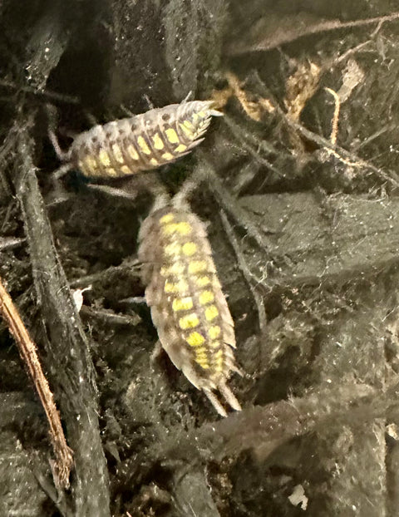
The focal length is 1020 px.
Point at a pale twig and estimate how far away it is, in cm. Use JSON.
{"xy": [334, 116], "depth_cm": 7.8}
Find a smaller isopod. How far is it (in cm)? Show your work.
Location: (138, 140)
Endpoints: (55, 174), (221, 114)
Span in pixels = sqrt((221 - 55)^2 + (174 - 114)^2) = 177 px
Physical span: about 1.3 cm
Depth = focal length * physical span / span in pixels = 1020 * 1.3 / 177 = 7.5 cm
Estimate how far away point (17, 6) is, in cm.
7.4
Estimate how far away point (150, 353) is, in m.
0.077
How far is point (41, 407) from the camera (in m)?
0.075
